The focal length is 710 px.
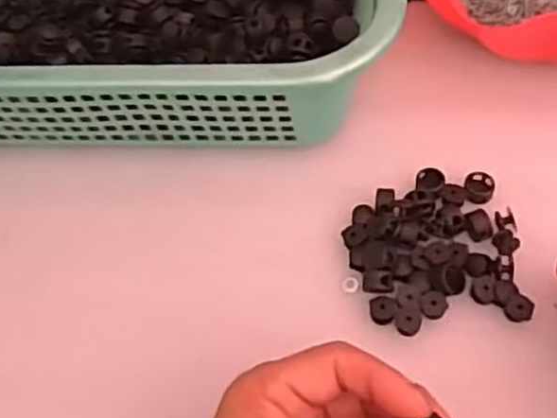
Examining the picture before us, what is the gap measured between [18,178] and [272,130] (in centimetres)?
16.6

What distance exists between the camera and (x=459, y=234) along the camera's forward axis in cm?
39.5

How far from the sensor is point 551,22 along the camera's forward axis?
37.2cm

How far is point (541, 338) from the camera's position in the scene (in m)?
0.368

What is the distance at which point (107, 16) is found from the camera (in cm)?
48.9

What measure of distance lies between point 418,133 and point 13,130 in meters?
0.256

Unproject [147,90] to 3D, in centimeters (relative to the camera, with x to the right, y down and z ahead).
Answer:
(-7.1, -6.6, 38.6)

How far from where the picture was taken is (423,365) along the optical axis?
37.0cm

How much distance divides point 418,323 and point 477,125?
5.84 inches

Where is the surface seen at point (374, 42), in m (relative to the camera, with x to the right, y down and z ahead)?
(0.049, -0.084, 0.347)

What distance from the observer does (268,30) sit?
1.471ft

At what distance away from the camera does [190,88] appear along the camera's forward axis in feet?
1.246

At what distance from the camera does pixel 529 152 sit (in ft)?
1.434

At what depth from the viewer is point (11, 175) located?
0.456 meters

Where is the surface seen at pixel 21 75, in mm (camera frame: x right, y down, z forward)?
(-134, -71, 371)
